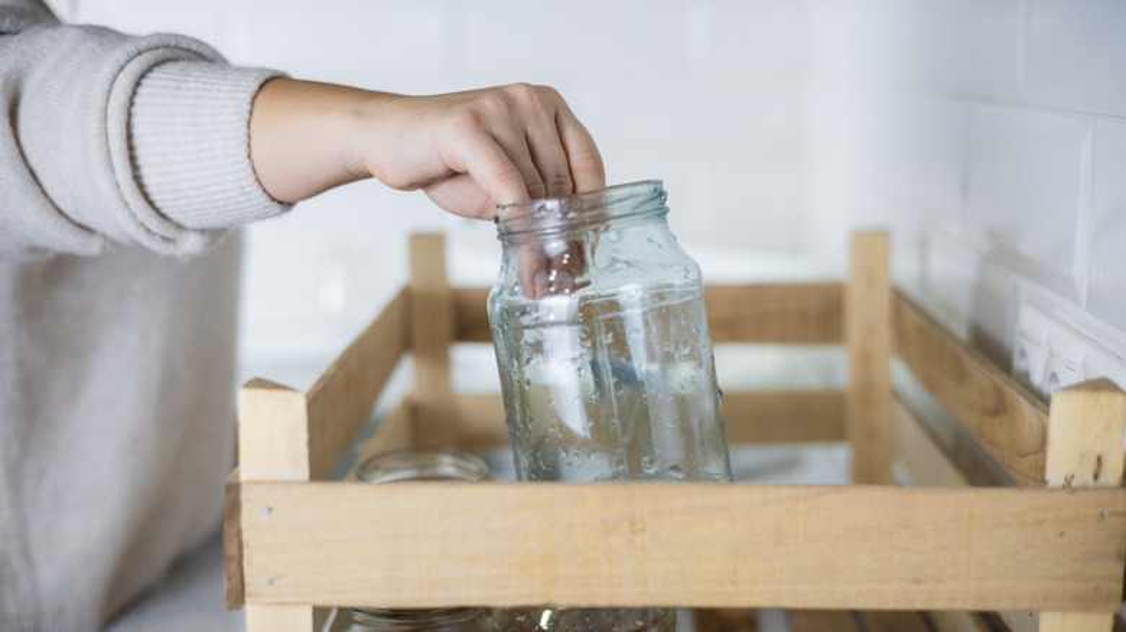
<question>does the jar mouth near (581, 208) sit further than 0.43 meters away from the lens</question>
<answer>Yes.</answer>
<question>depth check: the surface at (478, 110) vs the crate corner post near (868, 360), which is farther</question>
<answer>The crate corner post near (868, 360).</answer>
